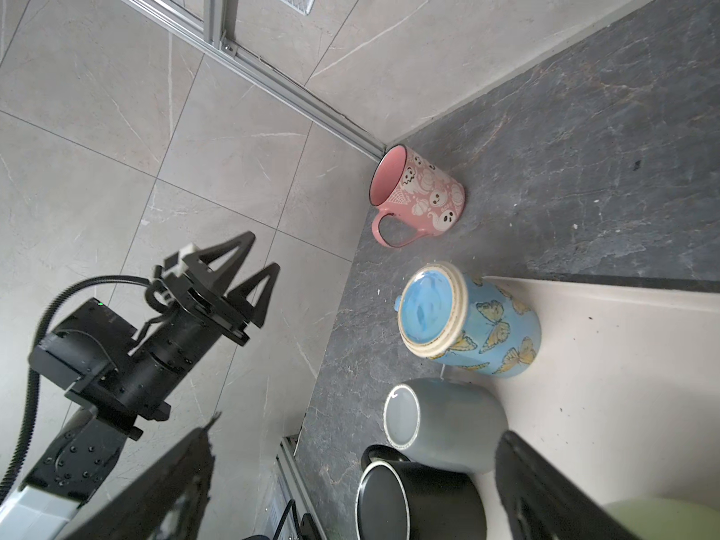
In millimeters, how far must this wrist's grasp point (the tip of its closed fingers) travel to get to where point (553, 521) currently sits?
53

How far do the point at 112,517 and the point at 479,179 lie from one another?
1.546 ft

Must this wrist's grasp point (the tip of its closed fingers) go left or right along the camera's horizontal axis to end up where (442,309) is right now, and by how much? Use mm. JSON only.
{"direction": "right", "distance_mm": 73}

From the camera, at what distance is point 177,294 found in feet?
1.002

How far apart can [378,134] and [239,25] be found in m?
0.357

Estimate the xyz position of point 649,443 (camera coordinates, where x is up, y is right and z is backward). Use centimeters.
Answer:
(-11.2, 20.1, -21.4)

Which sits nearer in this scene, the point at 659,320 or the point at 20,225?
the point at 659,320

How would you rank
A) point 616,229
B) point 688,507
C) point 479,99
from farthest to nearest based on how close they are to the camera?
point 479,99 > point 616,229 > point 688,507

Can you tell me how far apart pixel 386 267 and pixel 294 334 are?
0.304 m

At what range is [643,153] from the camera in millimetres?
275

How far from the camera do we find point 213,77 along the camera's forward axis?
0.635 metres

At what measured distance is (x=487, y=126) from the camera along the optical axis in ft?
1.506

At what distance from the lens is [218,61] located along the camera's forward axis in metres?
0.637

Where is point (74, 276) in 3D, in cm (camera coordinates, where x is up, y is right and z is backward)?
(-1.0, -52.3, -54.2)

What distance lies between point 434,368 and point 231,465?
563mm

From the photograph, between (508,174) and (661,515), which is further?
(508,174)

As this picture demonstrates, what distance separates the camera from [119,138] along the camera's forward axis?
566mm

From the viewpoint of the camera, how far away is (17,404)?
51.3 cm

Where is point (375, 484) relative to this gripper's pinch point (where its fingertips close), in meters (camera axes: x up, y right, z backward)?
(-0.140, 0.018, -0.193)

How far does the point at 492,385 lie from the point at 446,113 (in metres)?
0.456

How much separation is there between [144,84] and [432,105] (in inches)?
22.18

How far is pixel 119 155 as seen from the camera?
1.858ft

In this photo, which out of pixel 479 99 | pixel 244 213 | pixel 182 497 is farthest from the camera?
pixel 244 213

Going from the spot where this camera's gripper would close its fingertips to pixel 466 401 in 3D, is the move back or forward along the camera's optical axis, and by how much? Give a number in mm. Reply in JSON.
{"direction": "forward", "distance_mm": 195}

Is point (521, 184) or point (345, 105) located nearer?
point (521, 184)

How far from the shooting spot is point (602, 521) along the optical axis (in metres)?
0.060

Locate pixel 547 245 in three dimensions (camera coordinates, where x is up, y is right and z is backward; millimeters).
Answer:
(24, 197, -323)
